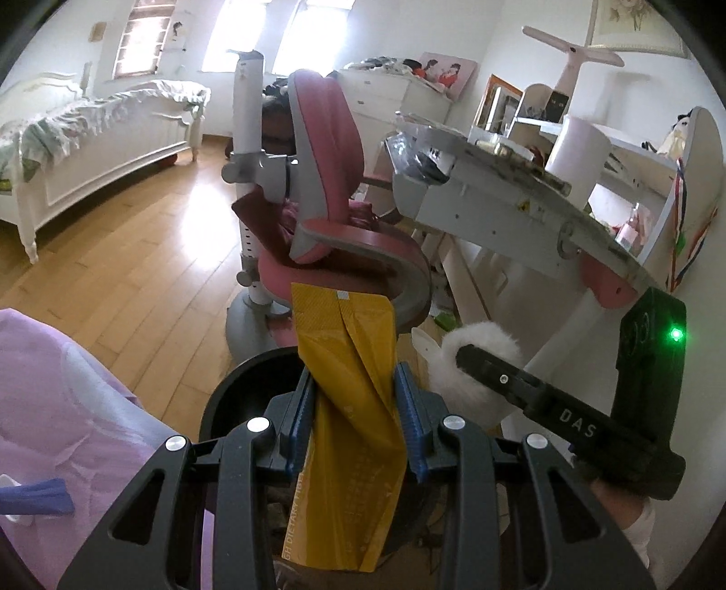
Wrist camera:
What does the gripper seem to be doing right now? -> It seems to be dropping a yellow wrapper into a black bin.
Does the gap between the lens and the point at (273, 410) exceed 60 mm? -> Yes
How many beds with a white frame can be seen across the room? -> Just one
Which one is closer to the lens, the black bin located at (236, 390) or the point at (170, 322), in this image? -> Closer: the black bin located at (236, 390)
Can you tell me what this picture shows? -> A black gripper holds a crumpled yellow wrapper over a dark bin in a bright bedroom with a wooden floor, a white bed, a pink chair and a desk.
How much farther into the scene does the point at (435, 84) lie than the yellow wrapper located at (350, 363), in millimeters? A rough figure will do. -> The point at (435, 84) sits 1553 mm further back.
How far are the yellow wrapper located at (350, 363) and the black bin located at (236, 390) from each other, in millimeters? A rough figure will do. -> About 250 mm apart.
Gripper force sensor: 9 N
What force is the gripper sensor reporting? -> 9 N
